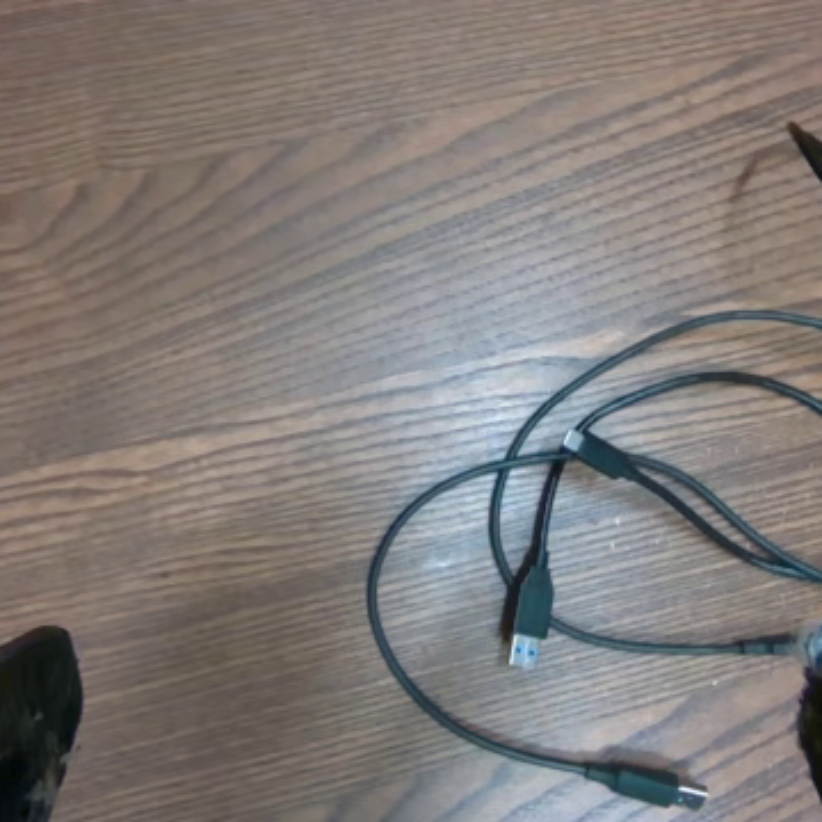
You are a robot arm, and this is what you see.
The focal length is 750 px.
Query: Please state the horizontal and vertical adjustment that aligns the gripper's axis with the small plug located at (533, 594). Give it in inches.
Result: Right 1.3 inches and down 5.1 inches.
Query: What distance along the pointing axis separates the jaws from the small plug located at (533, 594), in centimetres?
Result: 17.0 centimetres.
